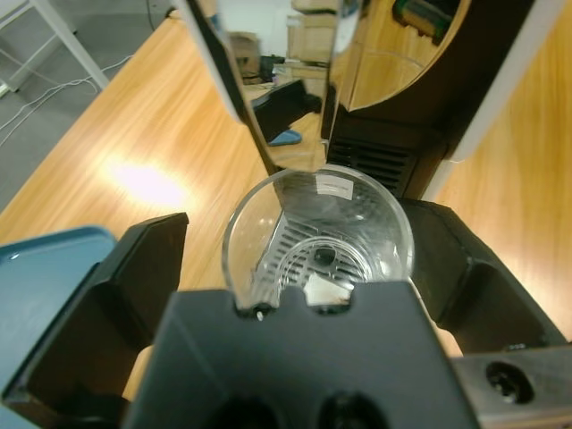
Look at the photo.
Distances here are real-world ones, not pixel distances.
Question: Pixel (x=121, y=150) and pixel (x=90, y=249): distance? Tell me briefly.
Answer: About 12.2 cm.

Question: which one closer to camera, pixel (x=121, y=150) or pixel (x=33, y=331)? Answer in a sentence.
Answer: The closer one is pixel (x=33, y=331).

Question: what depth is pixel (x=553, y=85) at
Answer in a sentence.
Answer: Pixel (x=553, y=85) sits about 24.1 cm away.

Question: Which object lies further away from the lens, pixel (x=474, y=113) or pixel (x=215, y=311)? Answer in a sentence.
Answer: Pixel (x=474, y=113) is more distant.

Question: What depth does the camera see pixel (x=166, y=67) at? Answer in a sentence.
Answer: I'd estimate 35.3 cm.

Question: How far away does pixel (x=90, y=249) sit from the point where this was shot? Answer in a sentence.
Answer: That's 24.6 cm.

